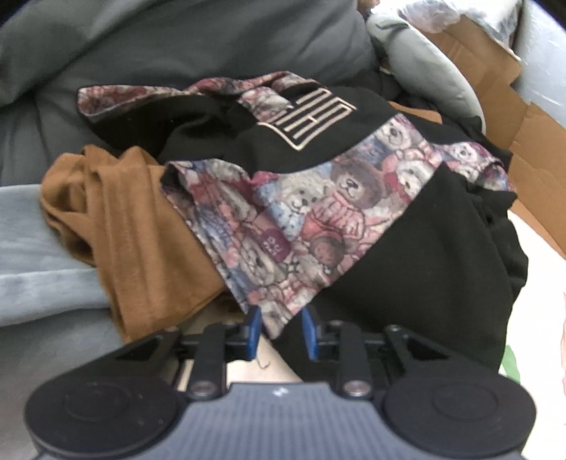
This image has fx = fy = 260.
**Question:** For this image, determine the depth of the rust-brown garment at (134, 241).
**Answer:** Approximately 5.3 in.

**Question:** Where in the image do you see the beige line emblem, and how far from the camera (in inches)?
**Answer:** (313, 118), 7.9 in

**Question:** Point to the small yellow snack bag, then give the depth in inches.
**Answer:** There isn't a small yellow snack bag in this view.

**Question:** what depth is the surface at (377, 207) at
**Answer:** Approximately 7.1 in.

